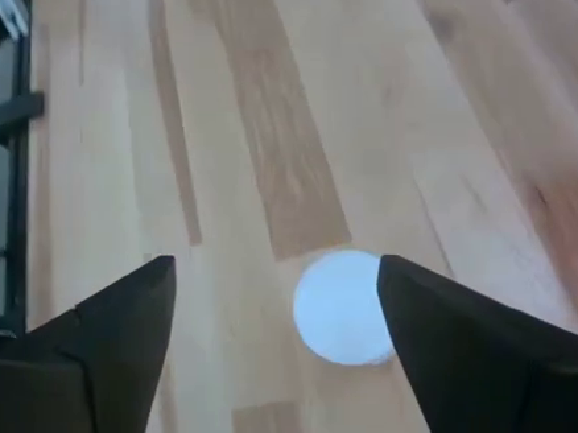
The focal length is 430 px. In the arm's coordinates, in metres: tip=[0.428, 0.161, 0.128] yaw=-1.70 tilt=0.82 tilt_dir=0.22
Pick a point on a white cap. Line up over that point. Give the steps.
White cap: at (337, 309)
Going straight down, the gripper lands at: (326, 309)
Offset right in the image ≈ 0.004 m
Offset up in the image ≈ 0.000 m
Image right, in the arm's axes = (cos(yaw), sin(yaw)) = (cos(-1.70), sin(-1.70)) = (-0.129, -0.992)
Image up, in the arm's axes = (-sin(yaw), cos(yaw)) = (0.992, -0.129)
Move = offset right * image right + offset up * image up = 0.004 * (-0.129, -0.992) + 0.000 * (0.992, -0.129) = (-0.001, -0.004) m
New position = tip + move = (0.428, 0.161) + (-0.001, -0.004) = (0.427, 0.157) m
Distance to move = sqrt((-0.001)^2 + (-0.004)^2) = 0.004 m
Already lined up (within 0.02 m)? 0.004 < 0.02, so yes
